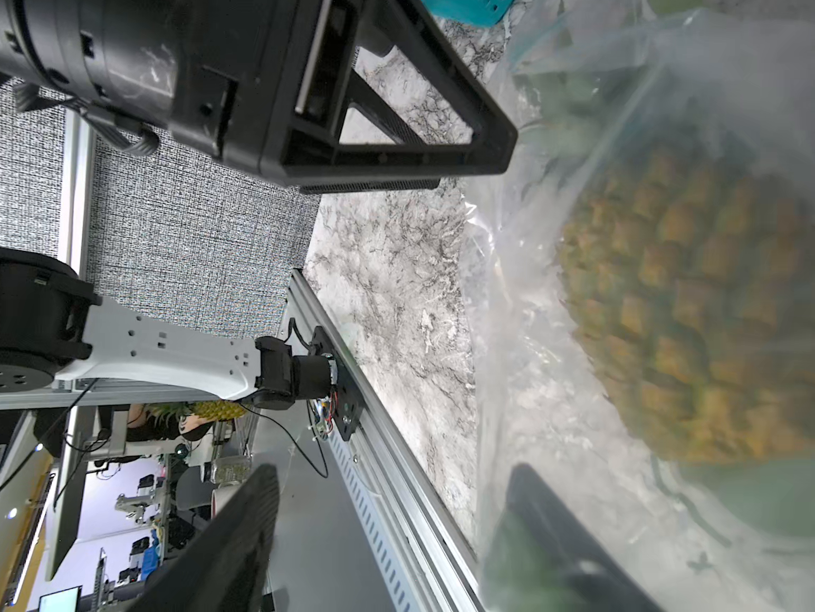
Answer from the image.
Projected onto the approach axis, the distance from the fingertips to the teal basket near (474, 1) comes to 337mm.
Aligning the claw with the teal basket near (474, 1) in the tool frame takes 72mm right and 161mm up.
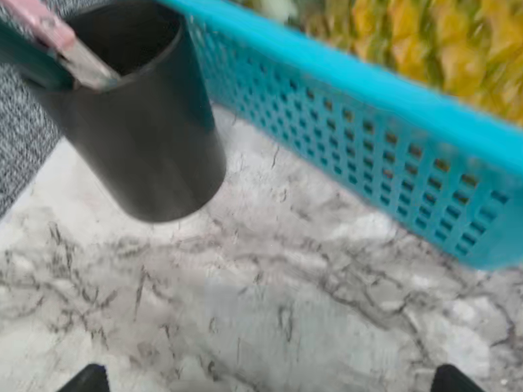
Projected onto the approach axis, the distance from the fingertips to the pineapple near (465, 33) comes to 82mm.
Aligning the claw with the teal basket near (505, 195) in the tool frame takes 86mm right and 34mm up.
